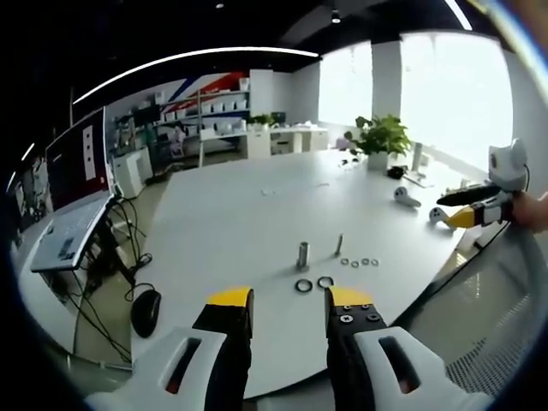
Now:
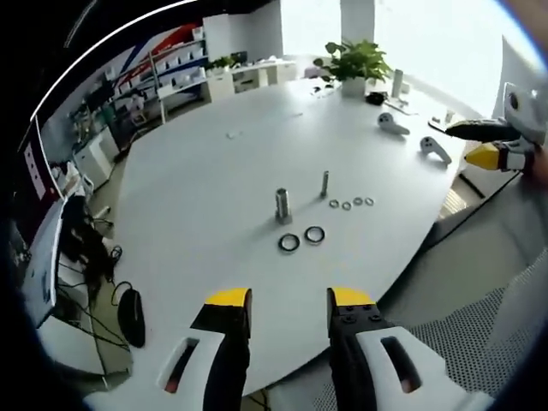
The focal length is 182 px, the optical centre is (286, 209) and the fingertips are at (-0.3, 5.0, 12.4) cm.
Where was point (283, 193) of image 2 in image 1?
[306, 245]
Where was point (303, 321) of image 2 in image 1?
[305, 348]
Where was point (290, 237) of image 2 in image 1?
[305, 282]
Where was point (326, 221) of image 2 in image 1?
[336, 274]
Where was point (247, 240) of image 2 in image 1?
[268, 279]
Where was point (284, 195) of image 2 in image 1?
[306, 247]
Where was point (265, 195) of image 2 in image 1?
[289, 247]
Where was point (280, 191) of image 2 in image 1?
[303, 243]
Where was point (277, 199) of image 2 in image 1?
[300, 249]
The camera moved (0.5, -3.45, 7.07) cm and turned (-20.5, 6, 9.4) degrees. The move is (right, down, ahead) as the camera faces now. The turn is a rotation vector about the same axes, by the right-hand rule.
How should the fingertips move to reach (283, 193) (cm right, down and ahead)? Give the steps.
In image 1: (306, 245)
Lens distortion: too large to triangulate
Estimated depth ≈ 27.9 cm
Right of the camera = (x − centre x) × depth / focal length = (283 − 286) × 27.9 / 182 = -0.5 cm
Down from the camera = (y − centre y) × depth / focal length = (193 − 209) × 27.9 / 182 = -2.5 cm
From the fingertips = (right, down, depth) − fingertips = (-0.5, -2.5, 27.9) − (-0.3, 5.0, 12.4) = (-0.2, -7.5, 15.5) cm
Is that point where the fingertips would close? no
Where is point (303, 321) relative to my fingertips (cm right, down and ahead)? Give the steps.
In image 1: (305, 348)
Lens distortion: too large to triangulate
Estimated depth ≈ 21.3 cm
Right of the camera ≈ 2.3 cm
Down from the camera ≈ 15.3 cm
From the fingertips = (right, down, depth) − fingertips = (2.3, 15.3, 21.3) − (-0.3, 5.0, 12.4) = (2.6, 10.3, 8.9) cm
Is that point where the fingertips would close? no
